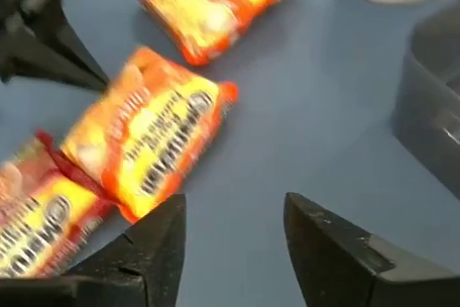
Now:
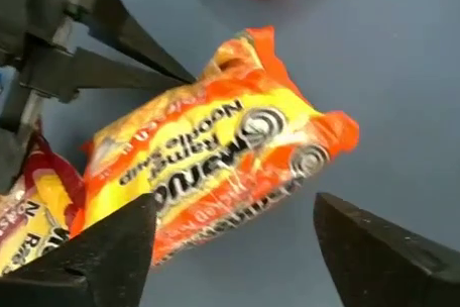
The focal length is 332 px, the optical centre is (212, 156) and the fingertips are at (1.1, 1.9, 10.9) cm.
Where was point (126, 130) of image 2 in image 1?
[97, 136]
